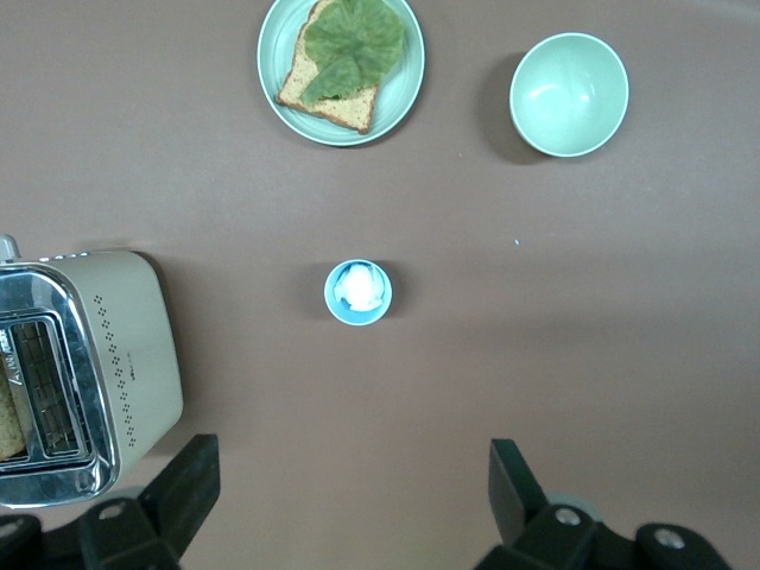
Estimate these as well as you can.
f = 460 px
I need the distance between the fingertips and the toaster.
0.409 m.
